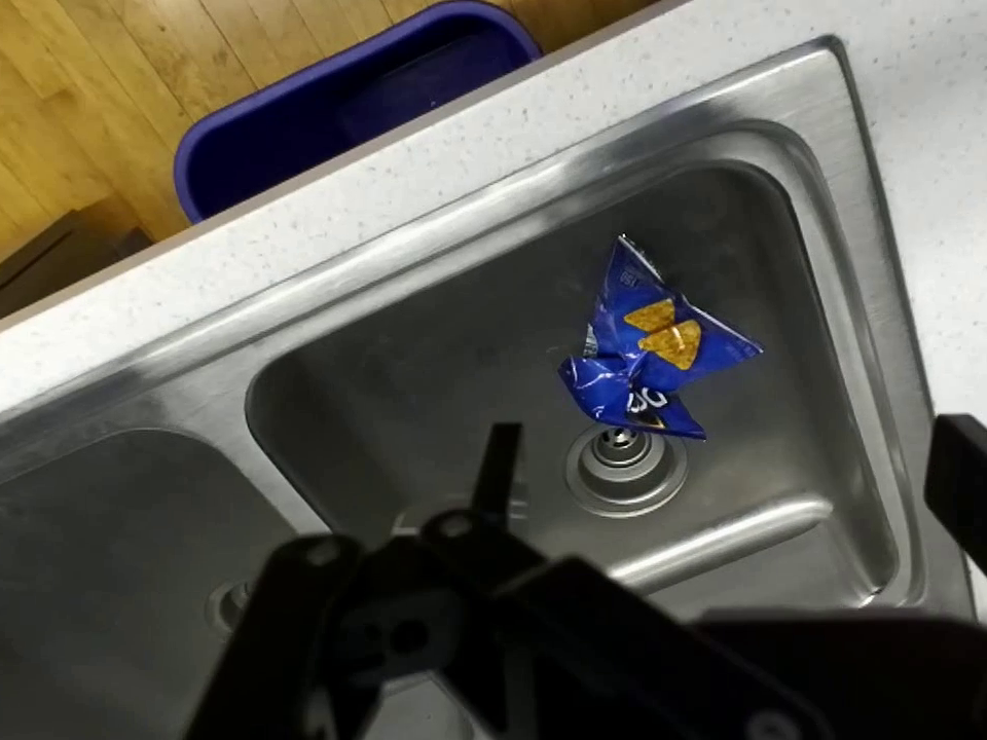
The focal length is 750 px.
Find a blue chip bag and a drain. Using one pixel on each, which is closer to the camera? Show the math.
Blue chip bag: at (658, 342), depth: about 54.3 cm
Drain: at (626, 466), depth: about 70.8 cm
Depths: 54.3 < 70.8
Answer: blue chip bag
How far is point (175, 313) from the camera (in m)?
0.417
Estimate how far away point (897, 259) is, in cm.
45.0
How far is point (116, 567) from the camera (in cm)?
66.8
